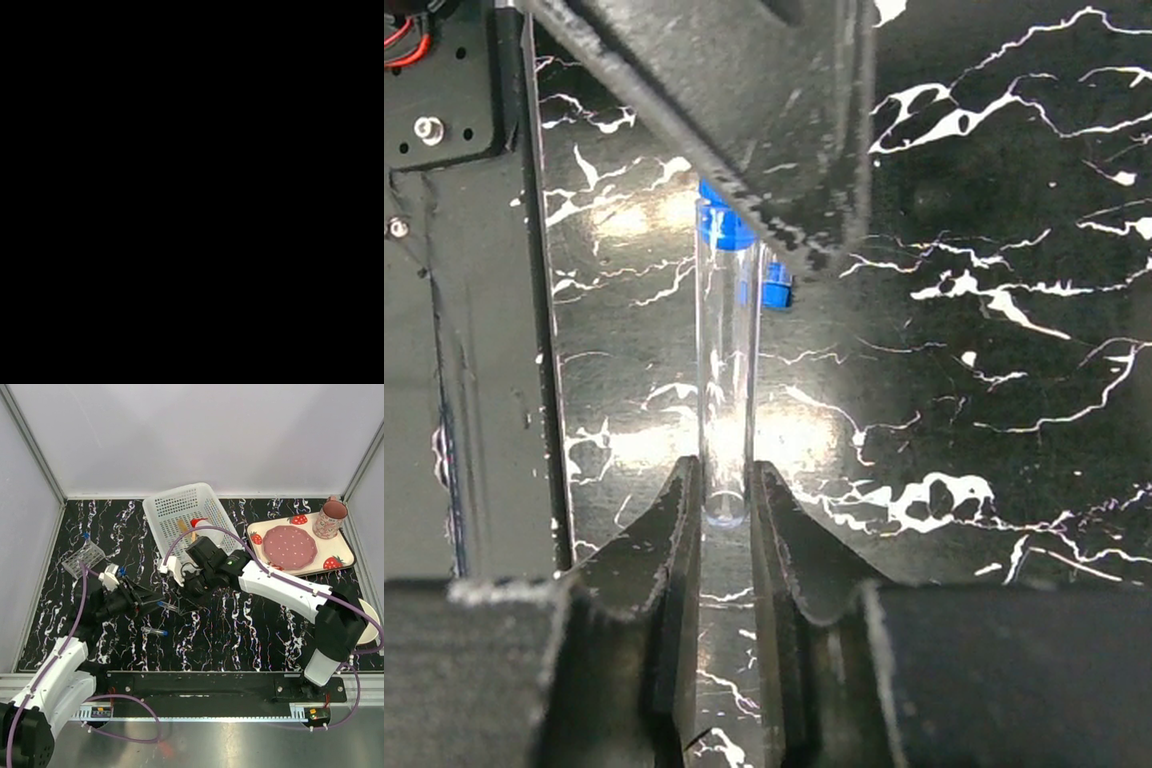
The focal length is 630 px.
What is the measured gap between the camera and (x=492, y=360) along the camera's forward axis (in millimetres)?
318

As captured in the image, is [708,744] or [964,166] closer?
[964,166]

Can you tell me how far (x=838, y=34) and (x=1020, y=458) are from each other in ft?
0.720

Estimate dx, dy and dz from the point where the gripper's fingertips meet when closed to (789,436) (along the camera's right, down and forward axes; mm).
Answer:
(19, 3, 140)

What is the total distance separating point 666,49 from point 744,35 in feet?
0.036

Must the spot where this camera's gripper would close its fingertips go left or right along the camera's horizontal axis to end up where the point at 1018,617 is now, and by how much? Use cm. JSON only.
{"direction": "right", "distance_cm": 2.3}

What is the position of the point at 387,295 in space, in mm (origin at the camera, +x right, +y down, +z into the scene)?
(-207, -48, 329)

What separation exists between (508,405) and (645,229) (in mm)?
116

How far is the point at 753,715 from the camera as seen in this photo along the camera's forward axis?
11.83 inches

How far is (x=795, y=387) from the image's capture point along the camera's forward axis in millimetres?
286

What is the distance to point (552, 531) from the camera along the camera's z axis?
0.317 m

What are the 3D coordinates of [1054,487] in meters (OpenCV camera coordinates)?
(0.119, 0.043, 0.265)

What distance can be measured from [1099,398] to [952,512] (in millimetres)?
75

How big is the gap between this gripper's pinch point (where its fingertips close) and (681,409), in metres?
0.154

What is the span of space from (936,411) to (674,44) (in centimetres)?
21.4

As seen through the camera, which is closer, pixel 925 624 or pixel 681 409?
pixel 925 624

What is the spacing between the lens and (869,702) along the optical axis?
0.125 ft

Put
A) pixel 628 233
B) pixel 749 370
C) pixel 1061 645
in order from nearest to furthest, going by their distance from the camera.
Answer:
pixel 1061 645
pixel 749 370
pixel 628 233

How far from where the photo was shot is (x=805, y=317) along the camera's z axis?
0.284 meters

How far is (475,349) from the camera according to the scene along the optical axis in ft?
1.049

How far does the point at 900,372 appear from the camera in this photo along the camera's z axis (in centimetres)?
27.6

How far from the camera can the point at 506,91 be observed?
1.009ft

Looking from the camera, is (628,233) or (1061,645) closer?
(1061,645)

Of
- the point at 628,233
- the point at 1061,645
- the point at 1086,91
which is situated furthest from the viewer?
the point at 628,233

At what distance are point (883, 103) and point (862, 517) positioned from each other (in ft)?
0.592

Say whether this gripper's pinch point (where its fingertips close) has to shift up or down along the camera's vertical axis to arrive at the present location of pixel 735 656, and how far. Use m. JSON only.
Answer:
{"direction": "down", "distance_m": 0.111}

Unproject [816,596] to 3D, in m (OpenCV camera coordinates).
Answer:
(0.006, 0.024, 0.072)
